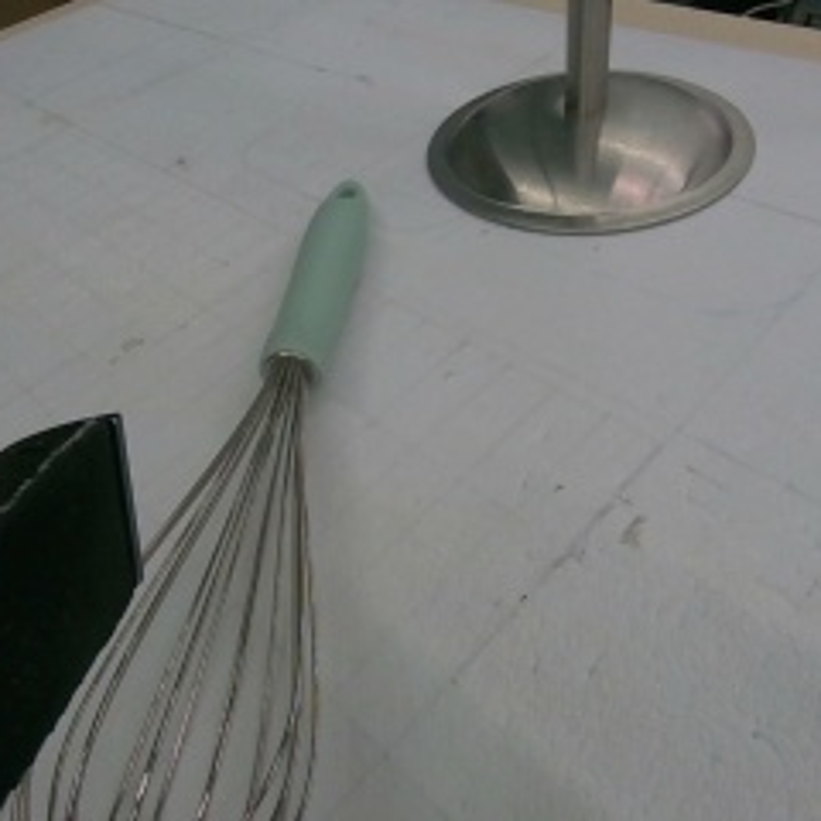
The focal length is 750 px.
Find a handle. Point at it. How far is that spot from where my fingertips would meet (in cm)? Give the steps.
Where the fingertips would meet: at (465, 453), depth ≈ 11.2 cm
Handle: at (333, 244), depth ≈ 28.2 cm
Forward = object depth - fingertip depth = 28.2 - 11.2 = 17.0 cm
Right of the fingertips ≈ -3.6 cm
Down from the fingertips ≈ -6.9 cm
Total distance = √(forward² + right² + down²) = √(17.0² + (-3.6)² + (-6.9)²) = 18.7 cm
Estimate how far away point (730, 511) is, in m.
0.196
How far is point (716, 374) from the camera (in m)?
0.229
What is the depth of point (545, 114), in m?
0.350
